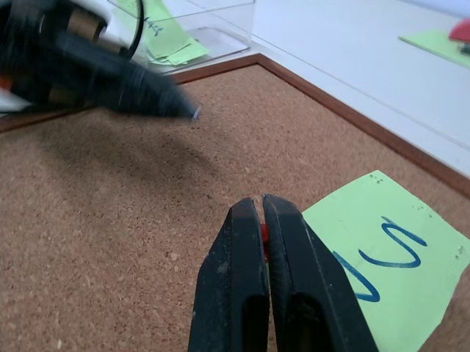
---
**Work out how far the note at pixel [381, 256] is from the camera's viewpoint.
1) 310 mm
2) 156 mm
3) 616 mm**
2

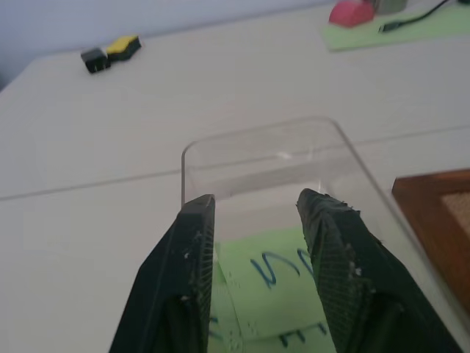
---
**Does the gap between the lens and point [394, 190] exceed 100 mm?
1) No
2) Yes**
2

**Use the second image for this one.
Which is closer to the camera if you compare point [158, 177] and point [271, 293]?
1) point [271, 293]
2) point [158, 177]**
1

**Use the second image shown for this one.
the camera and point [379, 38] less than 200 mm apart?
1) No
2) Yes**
1

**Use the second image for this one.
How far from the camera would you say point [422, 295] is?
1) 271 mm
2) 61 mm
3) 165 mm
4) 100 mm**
2

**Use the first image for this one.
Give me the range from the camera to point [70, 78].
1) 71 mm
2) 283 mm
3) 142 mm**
3

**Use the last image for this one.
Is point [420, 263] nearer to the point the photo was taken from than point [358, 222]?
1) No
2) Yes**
1

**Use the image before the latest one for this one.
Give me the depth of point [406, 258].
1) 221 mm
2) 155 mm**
2

